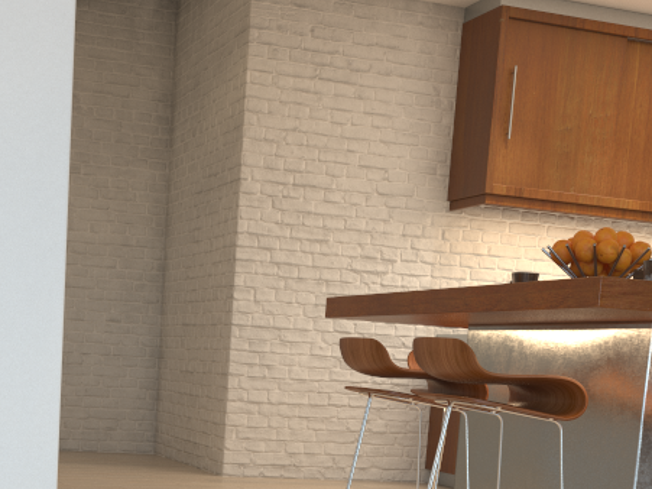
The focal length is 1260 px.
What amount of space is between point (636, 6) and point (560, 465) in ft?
16.2

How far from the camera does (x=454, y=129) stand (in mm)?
8047

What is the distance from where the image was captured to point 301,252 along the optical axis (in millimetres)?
7646

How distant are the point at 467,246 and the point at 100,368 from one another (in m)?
2.61

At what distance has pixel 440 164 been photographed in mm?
8021

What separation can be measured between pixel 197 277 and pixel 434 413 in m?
1.73

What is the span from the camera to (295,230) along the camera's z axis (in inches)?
301

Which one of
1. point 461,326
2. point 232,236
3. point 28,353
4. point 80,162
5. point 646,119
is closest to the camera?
point 28,353

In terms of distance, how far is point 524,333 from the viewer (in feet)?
13.7

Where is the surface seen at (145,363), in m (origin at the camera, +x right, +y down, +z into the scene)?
(-1.25, 0.80, 8.82)

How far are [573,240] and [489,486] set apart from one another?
2.74 feet

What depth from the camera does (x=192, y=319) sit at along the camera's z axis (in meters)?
8.18

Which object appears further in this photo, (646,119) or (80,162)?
(80,162)

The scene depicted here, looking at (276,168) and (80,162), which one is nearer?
(276,168)

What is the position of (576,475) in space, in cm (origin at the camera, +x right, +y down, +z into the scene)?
(75, 68, 379)

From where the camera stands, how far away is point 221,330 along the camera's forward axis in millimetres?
7604

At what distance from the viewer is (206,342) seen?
25.9 ft

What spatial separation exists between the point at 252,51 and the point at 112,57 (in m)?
1.63

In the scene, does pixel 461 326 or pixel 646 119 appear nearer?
pixel 461 326

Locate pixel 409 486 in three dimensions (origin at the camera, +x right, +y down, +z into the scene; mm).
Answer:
(515, 1418, 7518)

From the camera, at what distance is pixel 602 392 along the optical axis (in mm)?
3734

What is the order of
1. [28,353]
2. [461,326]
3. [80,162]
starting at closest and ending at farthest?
[28,353]
[461,326]
[80,162]

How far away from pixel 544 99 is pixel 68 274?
10.6 ft
